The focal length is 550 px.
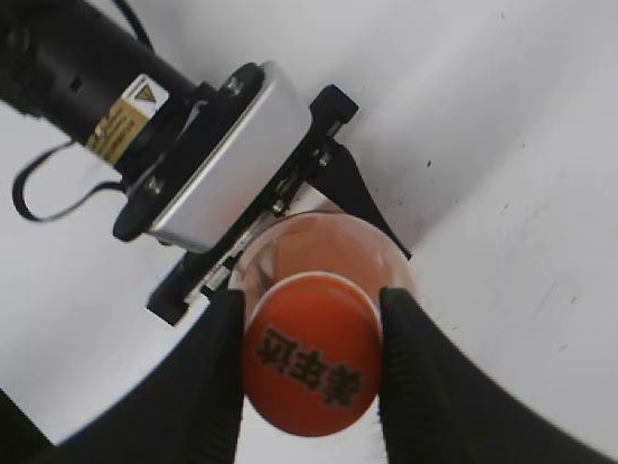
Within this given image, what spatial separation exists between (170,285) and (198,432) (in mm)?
202

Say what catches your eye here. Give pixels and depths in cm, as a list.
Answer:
- cap [314,354]: 10.7 cm

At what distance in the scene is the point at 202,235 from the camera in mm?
194

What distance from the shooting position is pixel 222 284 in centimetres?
27.5

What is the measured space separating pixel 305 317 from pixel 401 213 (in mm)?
240

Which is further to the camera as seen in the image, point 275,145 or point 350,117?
point 350,117

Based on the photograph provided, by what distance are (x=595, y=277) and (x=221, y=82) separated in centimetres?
25.8

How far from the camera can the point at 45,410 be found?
14.50 inches

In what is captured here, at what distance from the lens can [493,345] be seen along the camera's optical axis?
0.339 m

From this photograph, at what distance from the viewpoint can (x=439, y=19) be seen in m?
0.329

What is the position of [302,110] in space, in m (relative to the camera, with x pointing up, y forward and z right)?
(0.043, 0.194, -0.002)

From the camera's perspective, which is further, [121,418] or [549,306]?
[549,306]

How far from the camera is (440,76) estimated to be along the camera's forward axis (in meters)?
0.331

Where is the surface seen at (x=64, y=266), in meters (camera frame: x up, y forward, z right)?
(-0.022, 0.362, -0.159)

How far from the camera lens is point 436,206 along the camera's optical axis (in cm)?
33.6

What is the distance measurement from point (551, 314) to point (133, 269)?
0.262 metres

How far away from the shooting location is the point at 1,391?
14.65 inches

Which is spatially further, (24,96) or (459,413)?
(24,96)
